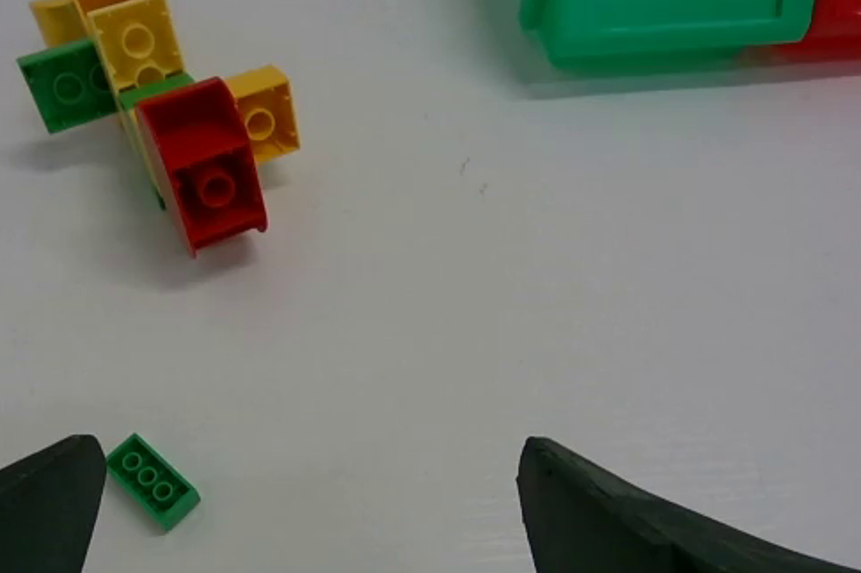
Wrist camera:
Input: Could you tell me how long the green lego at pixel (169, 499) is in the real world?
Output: 3.3 cm.
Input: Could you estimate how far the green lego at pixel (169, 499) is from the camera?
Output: 22.4 cm.
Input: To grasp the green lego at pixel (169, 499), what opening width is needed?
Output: 1.5 cm.
